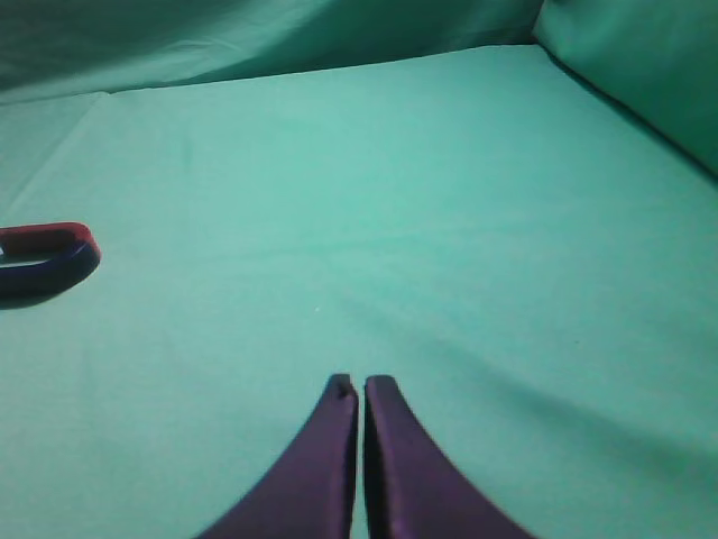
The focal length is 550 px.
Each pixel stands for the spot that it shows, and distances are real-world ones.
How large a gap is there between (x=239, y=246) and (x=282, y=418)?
0.159m

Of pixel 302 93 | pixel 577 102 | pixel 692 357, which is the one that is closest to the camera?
pixel 692 357

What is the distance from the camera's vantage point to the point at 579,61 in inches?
21.83

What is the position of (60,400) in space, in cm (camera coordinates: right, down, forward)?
(-16.1, 8.1, 29.7)

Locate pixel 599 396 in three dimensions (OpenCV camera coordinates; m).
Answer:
(0.113, 0.070, 0.263)

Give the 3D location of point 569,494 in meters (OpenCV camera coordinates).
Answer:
(0.085, 0.100, 0.227)

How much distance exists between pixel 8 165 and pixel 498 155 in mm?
476

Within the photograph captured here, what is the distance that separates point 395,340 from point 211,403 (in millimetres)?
102

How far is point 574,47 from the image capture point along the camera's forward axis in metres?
0.565

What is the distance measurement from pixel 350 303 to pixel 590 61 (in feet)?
1.215

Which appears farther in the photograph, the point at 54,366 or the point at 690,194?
the point at 690,194

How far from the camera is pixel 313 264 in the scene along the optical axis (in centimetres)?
37.1

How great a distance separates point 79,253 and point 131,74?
409 mm

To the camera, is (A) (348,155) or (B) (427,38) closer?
(A) (348,155)

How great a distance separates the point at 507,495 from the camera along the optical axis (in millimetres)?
230

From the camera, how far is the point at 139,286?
1.214 ft

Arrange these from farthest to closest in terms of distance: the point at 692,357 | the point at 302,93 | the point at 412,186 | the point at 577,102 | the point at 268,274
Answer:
the point at 302,93 > the point at 577,102 > the point at 412,186 > the point at 268,274 > the point at 692,357

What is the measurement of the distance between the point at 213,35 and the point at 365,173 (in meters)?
0.350

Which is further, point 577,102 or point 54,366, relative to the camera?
point 577,102

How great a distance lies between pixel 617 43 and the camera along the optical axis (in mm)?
486

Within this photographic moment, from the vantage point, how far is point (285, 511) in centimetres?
6.7

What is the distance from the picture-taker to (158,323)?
1.109 ft

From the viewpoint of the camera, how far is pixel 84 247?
37.8 centimetres
